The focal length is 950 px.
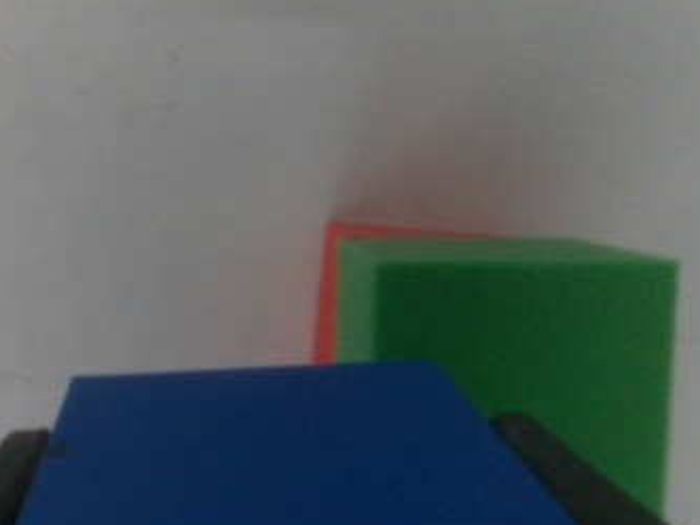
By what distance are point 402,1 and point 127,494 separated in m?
0.174

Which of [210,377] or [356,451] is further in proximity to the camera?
[210,377]

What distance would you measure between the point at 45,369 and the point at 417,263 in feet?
0.410

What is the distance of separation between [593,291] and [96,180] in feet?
0.430

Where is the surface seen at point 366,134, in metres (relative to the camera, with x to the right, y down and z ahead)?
(0.004, -0.033, 0.245)

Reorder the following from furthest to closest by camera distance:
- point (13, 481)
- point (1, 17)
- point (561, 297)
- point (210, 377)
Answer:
point (1, 17) → point (561, 297) → point (210, 377) → point (13, 481)

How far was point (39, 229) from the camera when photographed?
23.6 cm

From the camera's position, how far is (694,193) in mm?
257

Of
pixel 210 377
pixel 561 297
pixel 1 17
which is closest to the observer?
pixel 210 377

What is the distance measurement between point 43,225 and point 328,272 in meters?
0.073

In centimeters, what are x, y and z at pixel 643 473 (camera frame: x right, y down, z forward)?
(4.8, 3.4, 16.2)

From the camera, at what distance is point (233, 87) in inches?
9.41

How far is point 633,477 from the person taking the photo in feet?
0.528

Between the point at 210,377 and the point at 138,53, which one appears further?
the point at 138,53

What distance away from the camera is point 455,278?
0.155 meters

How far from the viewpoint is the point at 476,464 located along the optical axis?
109mm

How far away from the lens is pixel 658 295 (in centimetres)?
16.4

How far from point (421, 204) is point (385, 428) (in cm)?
13.4

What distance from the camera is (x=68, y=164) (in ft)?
0.772

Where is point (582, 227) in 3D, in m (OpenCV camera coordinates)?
(0.060, -0.009, 0.254)

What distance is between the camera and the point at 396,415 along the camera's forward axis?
0.406ft

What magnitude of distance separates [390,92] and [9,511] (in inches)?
6.73

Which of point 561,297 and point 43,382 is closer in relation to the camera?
point 561,297
